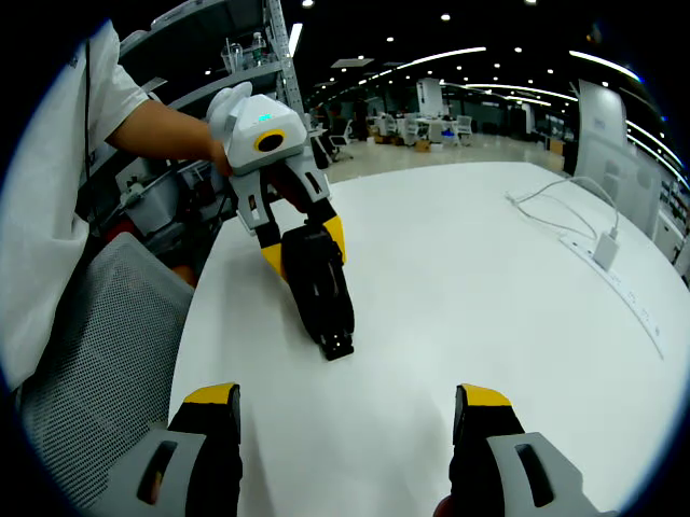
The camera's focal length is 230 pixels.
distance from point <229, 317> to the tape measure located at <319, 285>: 13.9 cm
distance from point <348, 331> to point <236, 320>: 13.4 cm
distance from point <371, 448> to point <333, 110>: 533.9 cm
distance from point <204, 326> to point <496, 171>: 78.3 cm
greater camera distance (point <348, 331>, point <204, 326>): point <204, 326>
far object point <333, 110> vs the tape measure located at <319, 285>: point <333, 110>
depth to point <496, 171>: 53.2 cm
